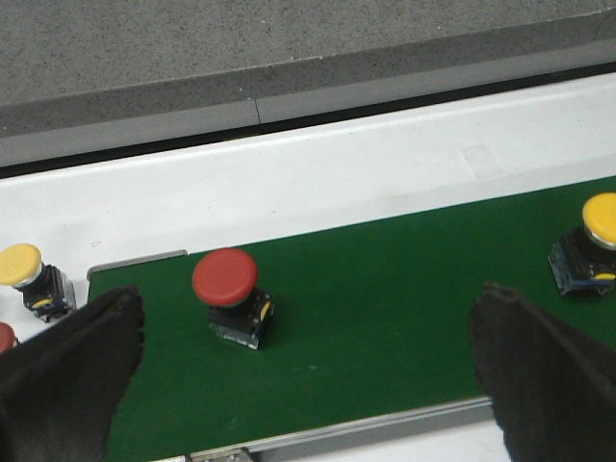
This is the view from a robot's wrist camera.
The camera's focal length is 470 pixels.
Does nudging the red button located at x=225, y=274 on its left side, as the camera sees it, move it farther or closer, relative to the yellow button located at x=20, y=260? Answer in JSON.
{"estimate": "farther"}
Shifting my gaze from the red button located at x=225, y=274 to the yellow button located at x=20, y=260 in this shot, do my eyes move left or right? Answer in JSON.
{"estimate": "left"}
